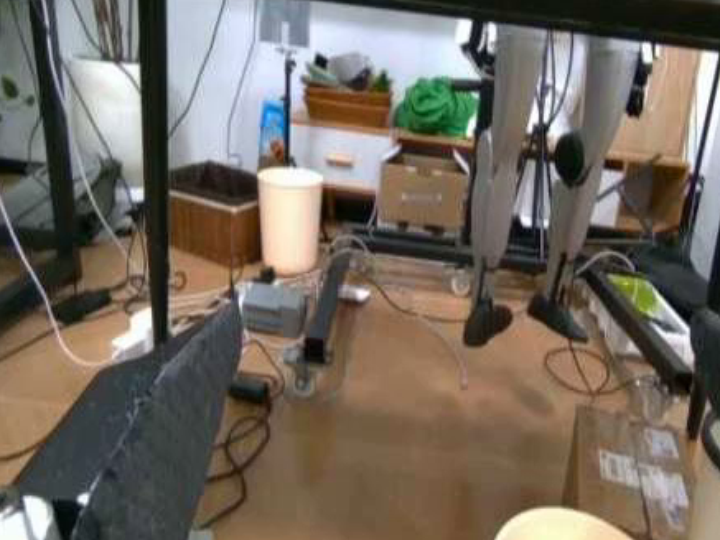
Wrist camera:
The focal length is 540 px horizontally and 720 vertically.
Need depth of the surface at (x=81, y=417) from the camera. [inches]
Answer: 3.4 inches.
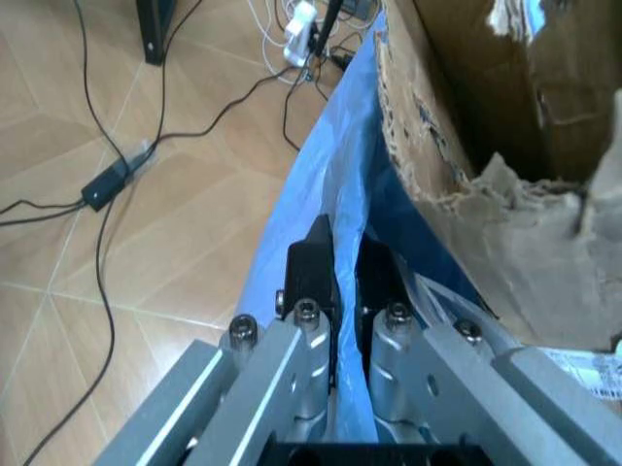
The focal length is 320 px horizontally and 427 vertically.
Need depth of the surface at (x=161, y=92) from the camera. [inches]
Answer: 41.2 inches.
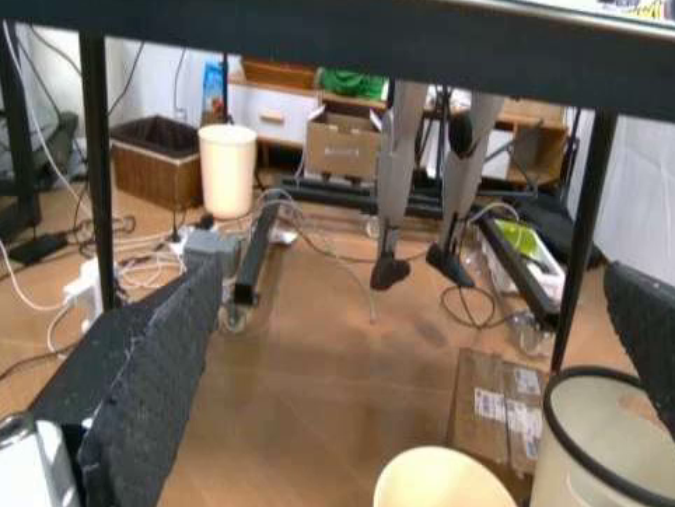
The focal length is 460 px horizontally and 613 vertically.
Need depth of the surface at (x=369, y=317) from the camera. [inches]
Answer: 61.8 inches.
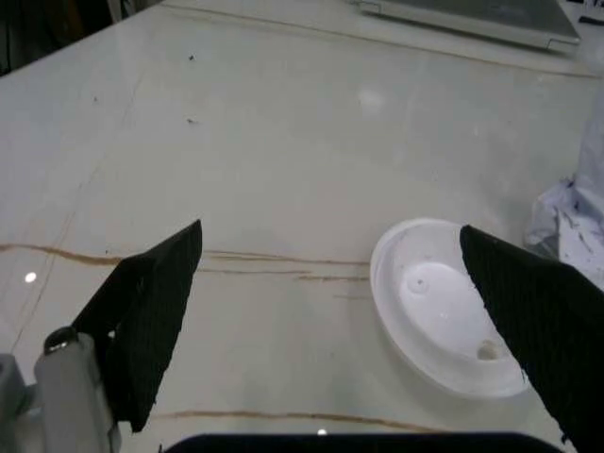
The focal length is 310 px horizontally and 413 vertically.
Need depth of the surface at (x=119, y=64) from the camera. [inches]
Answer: 14.0 inches.
